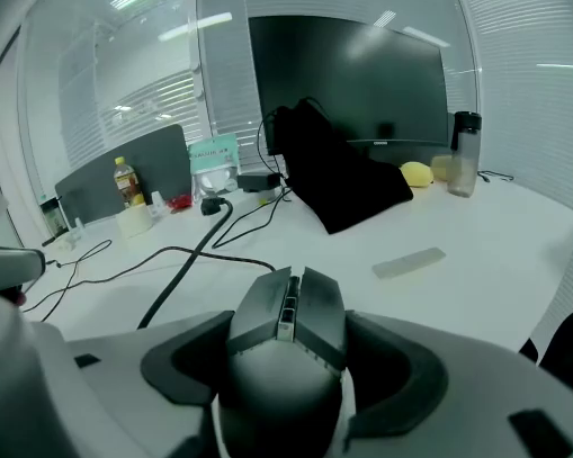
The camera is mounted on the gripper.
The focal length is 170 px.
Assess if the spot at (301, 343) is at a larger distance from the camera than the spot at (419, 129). No.
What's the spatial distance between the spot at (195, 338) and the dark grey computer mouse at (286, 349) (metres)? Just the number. 0.046
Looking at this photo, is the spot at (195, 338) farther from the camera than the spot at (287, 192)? No.
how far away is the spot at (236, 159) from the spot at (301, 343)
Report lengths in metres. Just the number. 0.518
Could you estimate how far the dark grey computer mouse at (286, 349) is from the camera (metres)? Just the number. 0.079
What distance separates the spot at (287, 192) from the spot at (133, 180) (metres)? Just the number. 0.512
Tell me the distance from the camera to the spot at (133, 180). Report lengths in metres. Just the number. 0.435
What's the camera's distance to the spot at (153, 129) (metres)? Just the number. 0.456
